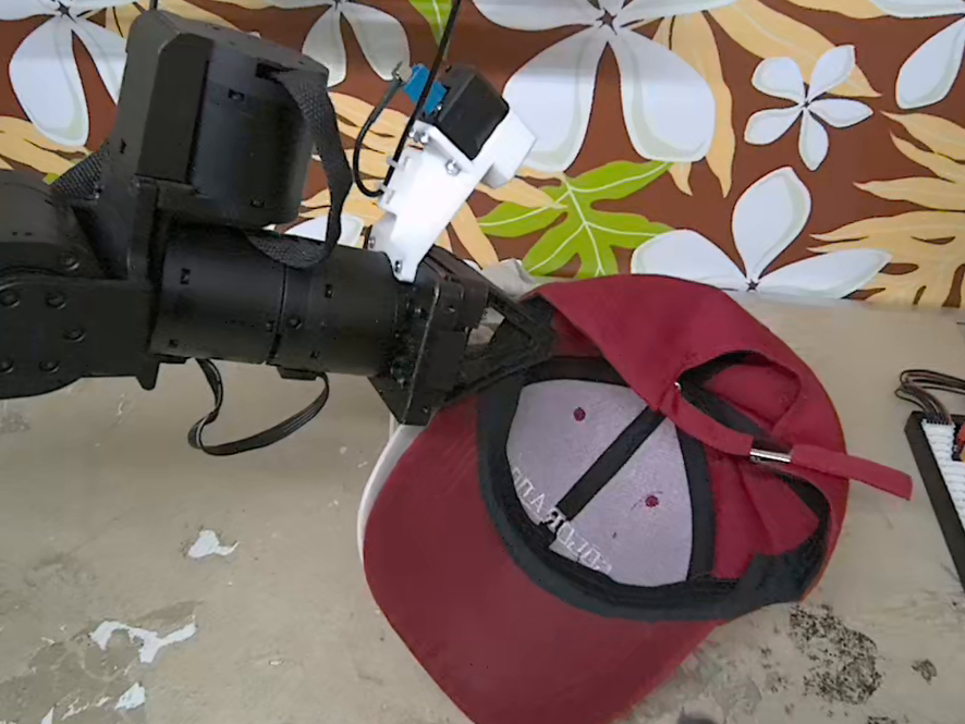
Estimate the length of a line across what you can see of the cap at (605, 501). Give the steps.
True size ≈ 25.4 cm
Endpoints: (424, 666), (781, 342)
Size in the image = √((781 - 424)² + (666 - 342)²) = 482 px
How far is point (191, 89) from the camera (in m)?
0.261
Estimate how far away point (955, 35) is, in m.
0.561
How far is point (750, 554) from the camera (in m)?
0.399
